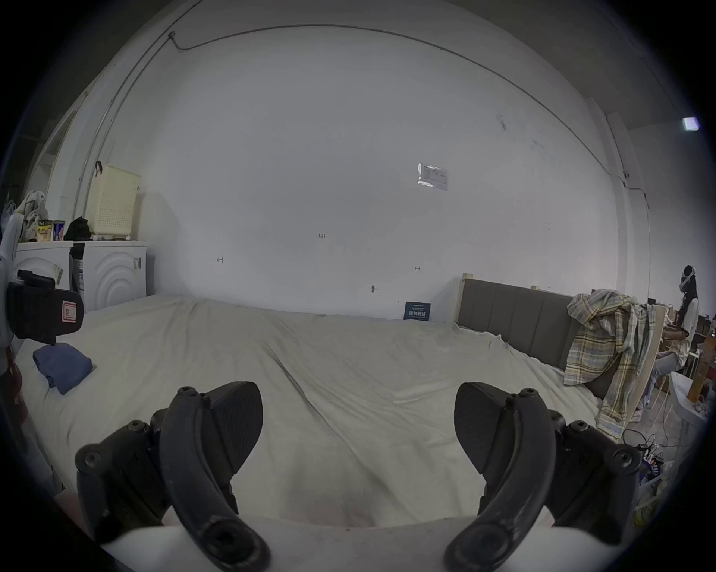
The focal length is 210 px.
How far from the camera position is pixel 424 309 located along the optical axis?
4.361 feet

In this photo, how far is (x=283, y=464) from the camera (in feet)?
0.802

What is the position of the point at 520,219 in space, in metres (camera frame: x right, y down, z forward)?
(1.338, -0.549, 1.355)

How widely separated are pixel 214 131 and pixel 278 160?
2.055ft

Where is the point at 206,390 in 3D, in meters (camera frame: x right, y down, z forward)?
(-0.338, 0.234, 0.357)

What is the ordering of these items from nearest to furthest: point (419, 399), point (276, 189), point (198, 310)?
point (419, 399) → point (198, 310) → point (276, 189)

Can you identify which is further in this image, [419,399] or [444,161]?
[444,161]

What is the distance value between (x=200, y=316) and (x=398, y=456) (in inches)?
36.96

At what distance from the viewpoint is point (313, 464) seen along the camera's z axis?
0.258 meters

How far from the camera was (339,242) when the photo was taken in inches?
48.08

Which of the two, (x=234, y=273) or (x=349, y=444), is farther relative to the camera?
(x=234, y=273)

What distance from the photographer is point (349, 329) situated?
0.967m

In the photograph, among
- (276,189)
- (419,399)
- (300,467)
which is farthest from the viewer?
(276,189)

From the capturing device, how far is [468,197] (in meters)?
1.282

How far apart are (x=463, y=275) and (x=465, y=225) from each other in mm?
348

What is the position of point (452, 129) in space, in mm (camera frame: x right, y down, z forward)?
(713, -1181, 1206)

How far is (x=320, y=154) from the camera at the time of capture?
3.742 feet

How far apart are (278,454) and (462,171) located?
5.640ft

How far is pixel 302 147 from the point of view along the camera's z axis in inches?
44.09

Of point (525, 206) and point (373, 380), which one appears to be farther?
point (525, 206)

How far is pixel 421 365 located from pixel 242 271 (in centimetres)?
110.8

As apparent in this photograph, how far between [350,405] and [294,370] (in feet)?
0.621

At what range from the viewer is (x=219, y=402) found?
0.064 meters
